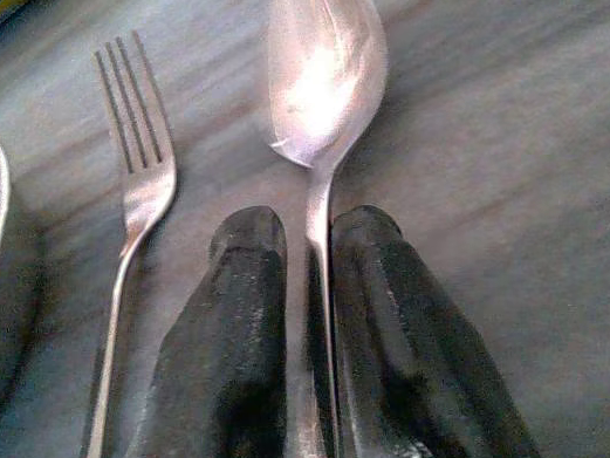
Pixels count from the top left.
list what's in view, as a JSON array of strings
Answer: ["fork", "spoon", "two dark gripper fingers", "grey streaked surface", "partial rounded object at left edge"]
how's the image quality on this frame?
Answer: It's grainy and a bit soft, with a blown-out highlight on the shiny metal.
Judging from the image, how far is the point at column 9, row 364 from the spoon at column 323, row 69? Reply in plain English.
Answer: ~11.8 centimetres
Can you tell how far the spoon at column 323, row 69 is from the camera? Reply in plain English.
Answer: The camera is 12.7 centimetres from the spoon at column 323, row 69.
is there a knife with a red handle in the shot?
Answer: No, there's no red-handled knife in the shot.
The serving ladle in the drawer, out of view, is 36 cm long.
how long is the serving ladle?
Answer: The serving ladle is 36 cm long.
